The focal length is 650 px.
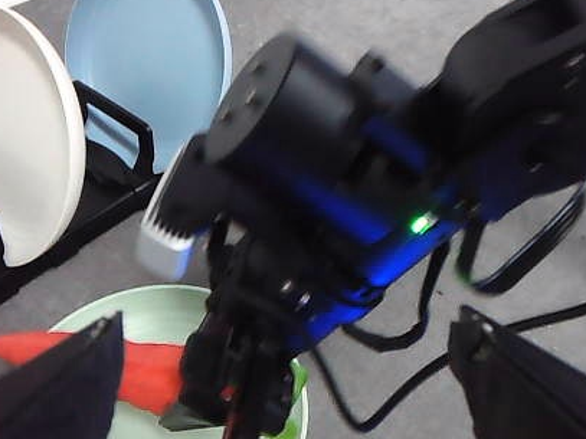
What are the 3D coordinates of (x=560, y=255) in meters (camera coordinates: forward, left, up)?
(0.565, -0.230, -0.031)

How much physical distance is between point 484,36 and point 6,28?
0.387 metres

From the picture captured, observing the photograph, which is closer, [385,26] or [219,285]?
[219,285]

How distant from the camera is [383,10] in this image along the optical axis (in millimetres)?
850

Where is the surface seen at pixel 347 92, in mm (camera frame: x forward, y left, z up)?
(235, -20, 46)

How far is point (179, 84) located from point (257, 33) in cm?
24.3

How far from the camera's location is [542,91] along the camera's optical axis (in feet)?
0.740

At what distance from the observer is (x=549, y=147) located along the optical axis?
0.799 ft

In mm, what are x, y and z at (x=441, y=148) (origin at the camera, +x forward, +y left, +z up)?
(250, -57, 27)

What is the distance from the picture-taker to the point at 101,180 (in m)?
0.592

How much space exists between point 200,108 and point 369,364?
26.3 cm

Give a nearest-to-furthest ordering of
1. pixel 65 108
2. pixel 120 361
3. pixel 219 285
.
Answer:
1. pixel 120 361
2. pixel 219 285
3. pixel 65 108

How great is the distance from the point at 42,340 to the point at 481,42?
12.81 inches

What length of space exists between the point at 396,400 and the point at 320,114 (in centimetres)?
29.2

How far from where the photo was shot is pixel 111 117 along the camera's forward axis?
1.914 ft

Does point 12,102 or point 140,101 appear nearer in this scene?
point 12,102

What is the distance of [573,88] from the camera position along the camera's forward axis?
22.6 centimetres

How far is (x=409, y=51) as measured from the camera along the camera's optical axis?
0.785 m

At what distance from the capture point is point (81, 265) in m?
0.543

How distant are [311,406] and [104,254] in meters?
0.219

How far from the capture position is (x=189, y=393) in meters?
0.300

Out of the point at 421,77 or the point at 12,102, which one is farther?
the point at 421,77

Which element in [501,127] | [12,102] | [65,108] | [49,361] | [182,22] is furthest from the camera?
[182,22]
